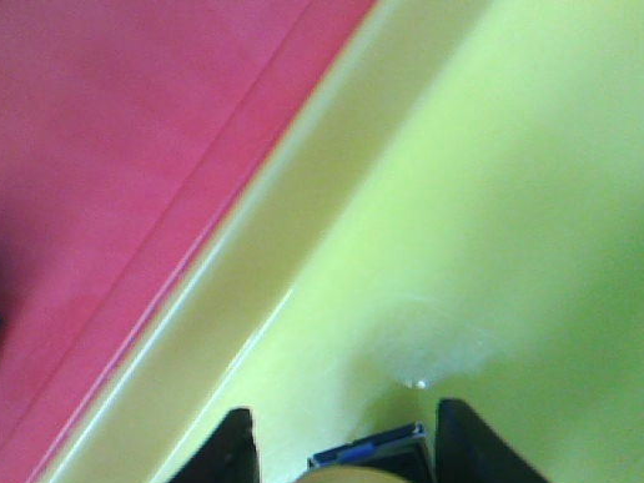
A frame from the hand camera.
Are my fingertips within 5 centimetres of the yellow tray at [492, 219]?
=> No
